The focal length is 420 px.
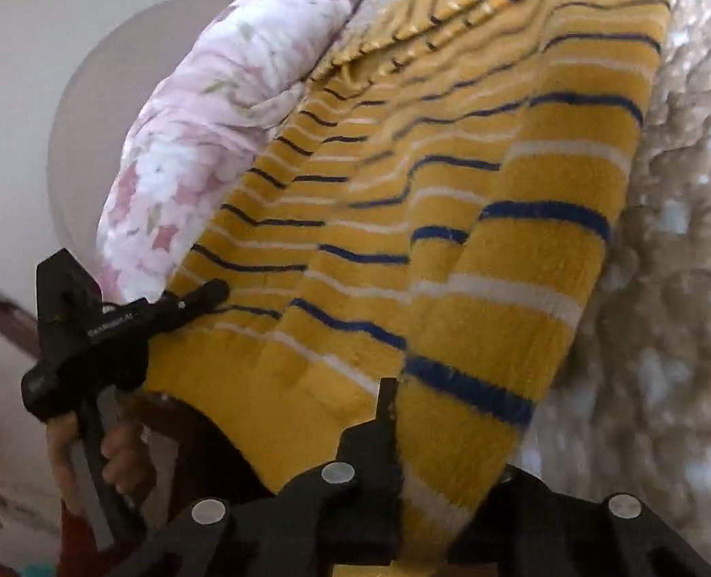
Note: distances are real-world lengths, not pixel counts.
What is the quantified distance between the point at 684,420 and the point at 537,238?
2.23 inches

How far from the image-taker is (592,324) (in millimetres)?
101

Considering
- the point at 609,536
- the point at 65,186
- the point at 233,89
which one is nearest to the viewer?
the point at 609,536

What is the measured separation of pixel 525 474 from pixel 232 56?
0.798m

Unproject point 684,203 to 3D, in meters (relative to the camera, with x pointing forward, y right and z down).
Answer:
(0.082, 0.085, -0.022)

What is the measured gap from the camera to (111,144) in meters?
1.245

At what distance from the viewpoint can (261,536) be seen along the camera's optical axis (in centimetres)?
6.7

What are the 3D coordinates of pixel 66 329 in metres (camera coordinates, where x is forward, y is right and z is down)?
(0.249, -0.212, 0.030)

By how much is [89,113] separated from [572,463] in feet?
5.391

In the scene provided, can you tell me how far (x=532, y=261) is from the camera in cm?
8.9

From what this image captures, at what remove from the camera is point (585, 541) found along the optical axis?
0.060 metres

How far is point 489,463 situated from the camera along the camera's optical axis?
0.256 ft

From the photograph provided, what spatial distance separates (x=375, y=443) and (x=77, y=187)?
1.495 meters

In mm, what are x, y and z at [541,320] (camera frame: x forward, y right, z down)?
(83, 40, 7)

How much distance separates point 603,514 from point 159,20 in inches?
75.93

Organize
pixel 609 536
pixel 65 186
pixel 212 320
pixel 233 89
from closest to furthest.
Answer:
pixel 609 536
pixel 212 320
pixel 233 89
pixel 65 186

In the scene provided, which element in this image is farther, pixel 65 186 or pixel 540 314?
pixel 65 186

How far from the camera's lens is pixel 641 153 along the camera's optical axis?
0.327ft

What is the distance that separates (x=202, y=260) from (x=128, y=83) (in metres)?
1.422

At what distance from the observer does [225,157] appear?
0.732 meters

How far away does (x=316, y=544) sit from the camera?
0.065 meters

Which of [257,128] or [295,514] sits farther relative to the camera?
[257,128]

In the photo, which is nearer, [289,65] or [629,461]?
[629,461]
